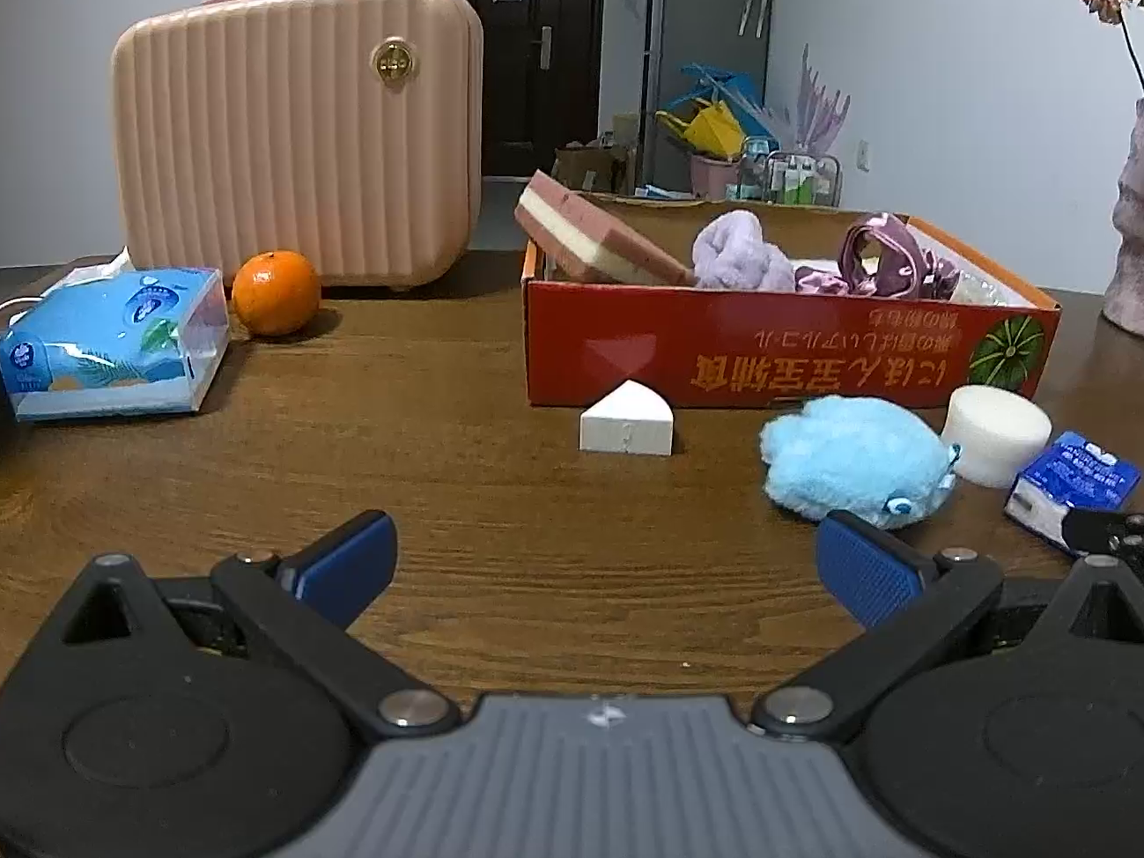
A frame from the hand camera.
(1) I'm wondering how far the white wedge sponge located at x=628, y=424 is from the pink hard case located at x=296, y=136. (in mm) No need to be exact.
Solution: 324 mm.
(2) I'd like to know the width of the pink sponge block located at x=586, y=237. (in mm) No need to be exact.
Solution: 37 mm.
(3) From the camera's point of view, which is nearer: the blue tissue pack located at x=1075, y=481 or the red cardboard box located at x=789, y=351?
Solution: The blue tissue pack.
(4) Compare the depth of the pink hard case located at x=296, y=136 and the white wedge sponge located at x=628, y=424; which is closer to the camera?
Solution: The white wedge sponge.
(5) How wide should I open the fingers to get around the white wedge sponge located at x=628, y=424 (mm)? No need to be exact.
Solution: 44 mm.
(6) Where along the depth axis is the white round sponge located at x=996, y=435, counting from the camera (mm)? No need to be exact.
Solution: 287 mm.
